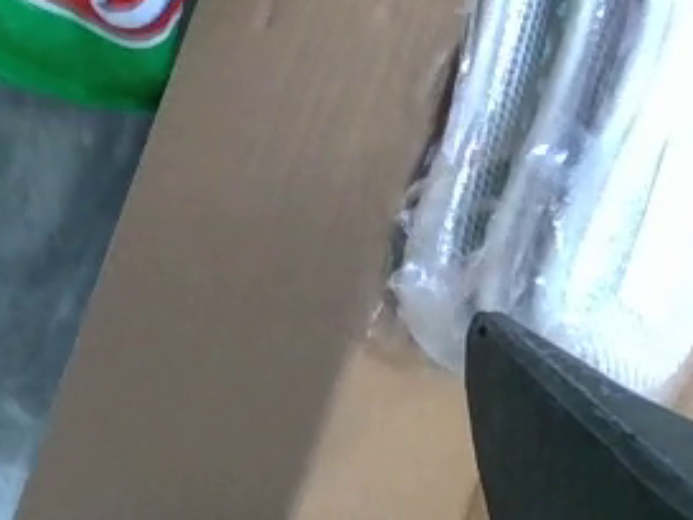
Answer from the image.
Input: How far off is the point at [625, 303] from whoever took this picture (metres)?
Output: 0.250
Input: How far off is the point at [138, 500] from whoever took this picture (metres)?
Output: 0.173
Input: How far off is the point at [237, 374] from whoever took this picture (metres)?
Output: 0.169
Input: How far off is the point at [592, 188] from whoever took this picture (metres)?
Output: 0.239
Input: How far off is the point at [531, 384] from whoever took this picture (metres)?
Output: 0.120
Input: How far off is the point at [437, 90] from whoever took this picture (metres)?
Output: 0.165
